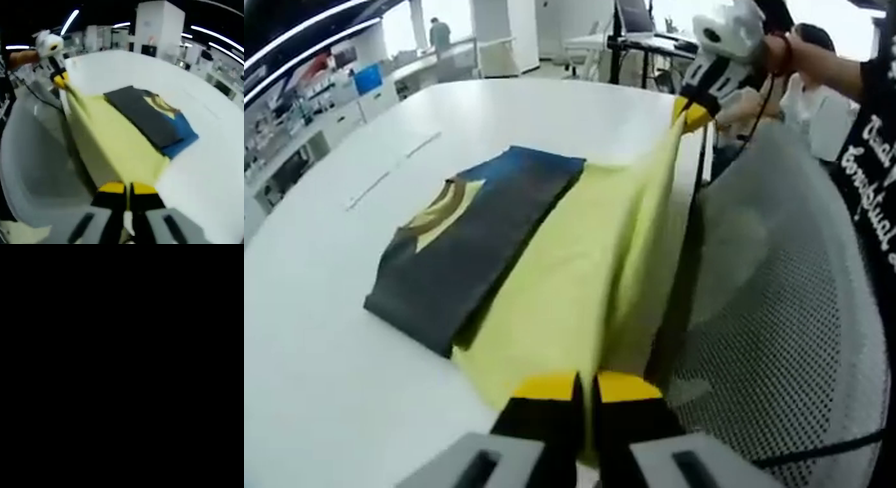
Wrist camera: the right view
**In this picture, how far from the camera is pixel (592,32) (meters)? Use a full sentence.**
Relative to the camera, pixel (592,32) sits at a depth of 2.514 m.

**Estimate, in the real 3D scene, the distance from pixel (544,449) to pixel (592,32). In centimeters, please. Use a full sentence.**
The actual distance between pixel (544,449) and pixel (592,32) is close to 356.7 cm.

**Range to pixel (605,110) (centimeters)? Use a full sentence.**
The range from the camera to pixel (605,110) is 57.6 cm.

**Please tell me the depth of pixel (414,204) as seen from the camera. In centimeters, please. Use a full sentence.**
The distance between the lens and pixel (414,204) is 38.7 cm.

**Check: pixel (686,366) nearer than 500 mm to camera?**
Yes

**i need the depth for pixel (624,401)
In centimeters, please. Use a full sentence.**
Seen from the camera, pixel (624,401) lies at a depth of 8.3 cm.

